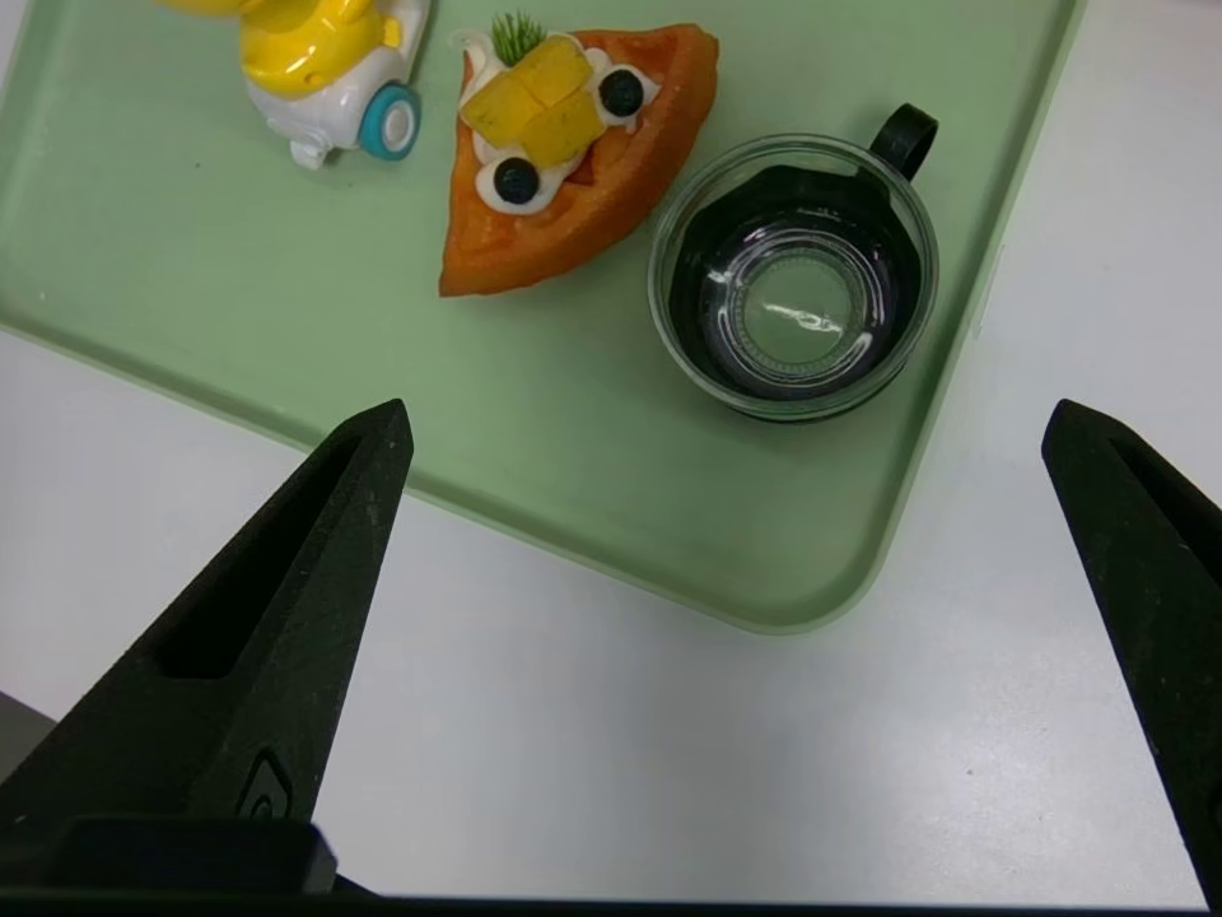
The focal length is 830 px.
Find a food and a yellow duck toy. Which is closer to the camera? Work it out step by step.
Food: at (587, 103), depth ≈ 23.3 cm
Yellow duck toy: at (326, 49), depth ≈ 25.9 cm
Compare the depths: 23.3 < 25.9
Answer: food
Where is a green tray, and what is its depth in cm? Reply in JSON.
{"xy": [224, 271], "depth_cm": 31.7}
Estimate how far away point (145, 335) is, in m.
0.33
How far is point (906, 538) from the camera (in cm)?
26.1
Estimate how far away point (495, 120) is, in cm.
23.2
